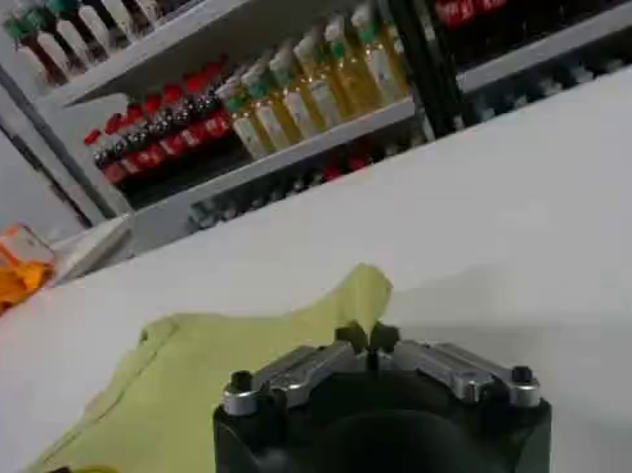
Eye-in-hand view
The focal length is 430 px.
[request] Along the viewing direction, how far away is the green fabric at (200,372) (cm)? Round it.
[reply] 33 cm
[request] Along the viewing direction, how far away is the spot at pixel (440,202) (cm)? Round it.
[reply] 37 cm
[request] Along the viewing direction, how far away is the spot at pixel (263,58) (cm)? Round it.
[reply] 110 cm
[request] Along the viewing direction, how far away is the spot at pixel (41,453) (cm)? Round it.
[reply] 34 cm
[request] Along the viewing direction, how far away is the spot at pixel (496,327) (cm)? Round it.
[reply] 23 cm
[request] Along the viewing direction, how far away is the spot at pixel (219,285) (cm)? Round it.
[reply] 44 cm
